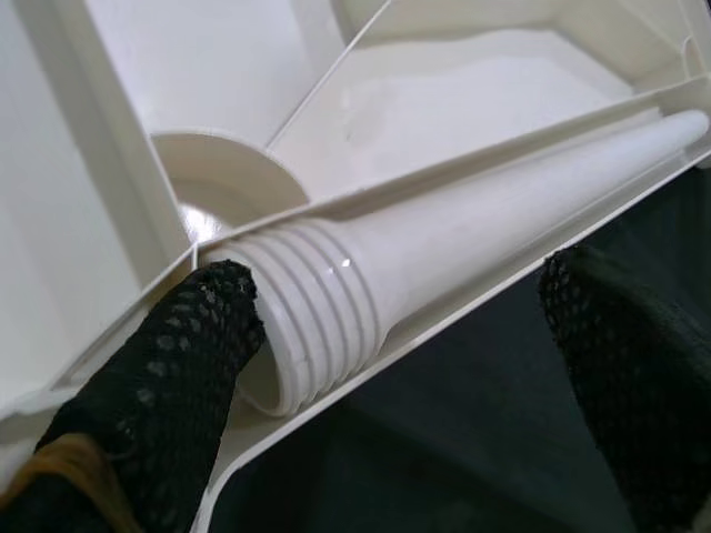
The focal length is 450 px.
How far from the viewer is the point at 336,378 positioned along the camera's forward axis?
10.6 centimetres

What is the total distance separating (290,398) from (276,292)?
24 millimetres

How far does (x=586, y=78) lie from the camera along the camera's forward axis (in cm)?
29.8

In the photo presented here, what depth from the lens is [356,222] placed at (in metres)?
0.114

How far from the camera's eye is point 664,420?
0.062 metres

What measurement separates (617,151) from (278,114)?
155 mm

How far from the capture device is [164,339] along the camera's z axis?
0.214ft

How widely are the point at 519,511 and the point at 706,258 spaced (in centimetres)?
24.7

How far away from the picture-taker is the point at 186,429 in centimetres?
6.4

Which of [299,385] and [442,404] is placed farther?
[442,404]

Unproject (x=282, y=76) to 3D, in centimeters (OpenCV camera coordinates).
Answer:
(-2.8, -7.1, 17.2)

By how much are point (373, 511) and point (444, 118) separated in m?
0.167

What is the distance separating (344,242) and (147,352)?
0.176 ft

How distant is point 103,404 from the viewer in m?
0.055

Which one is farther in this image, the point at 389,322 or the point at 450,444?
the point at 450,444

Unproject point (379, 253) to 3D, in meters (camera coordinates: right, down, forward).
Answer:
(0.006, -0.002, 0.109)

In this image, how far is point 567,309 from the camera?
87mm

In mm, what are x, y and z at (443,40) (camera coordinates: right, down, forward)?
(44, -110, 223)

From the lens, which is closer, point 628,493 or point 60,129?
point 628,493

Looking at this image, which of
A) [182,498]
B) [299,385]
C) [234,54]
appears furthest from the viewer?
[234,54]

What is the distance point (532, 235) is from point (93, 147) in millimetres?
143

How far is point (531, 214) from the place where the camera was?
0.153 m

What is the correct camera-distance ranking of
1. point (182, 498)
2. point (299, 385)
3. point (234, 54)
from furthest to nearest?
point (234, 54) → point (299, 385) → point (182, 498)
